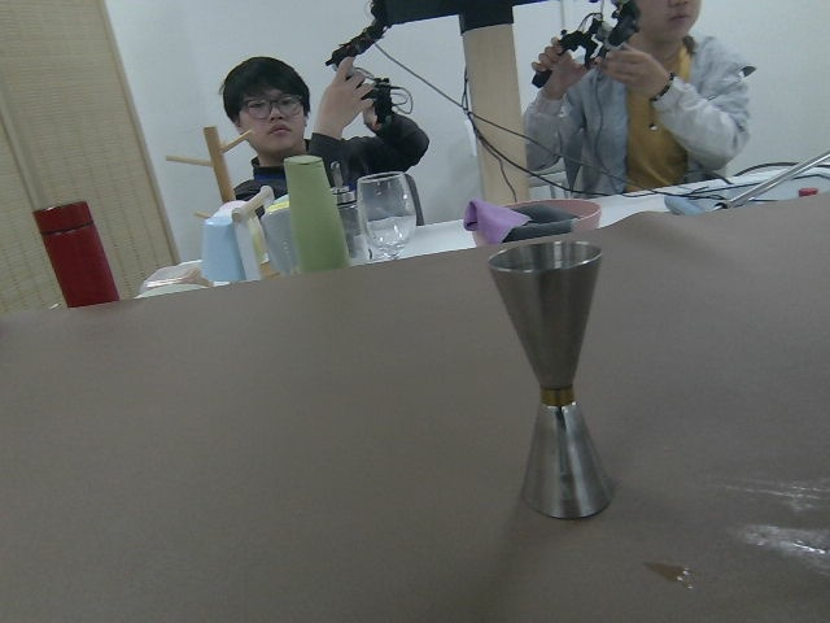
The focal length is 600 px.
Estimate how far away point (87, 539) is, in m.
0.30
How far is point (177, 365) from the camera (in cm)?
51.4
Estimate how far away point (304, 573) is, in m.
0.26
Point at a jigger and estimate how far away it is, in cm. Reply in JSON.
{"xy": [546, 279], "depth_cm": 22.9}
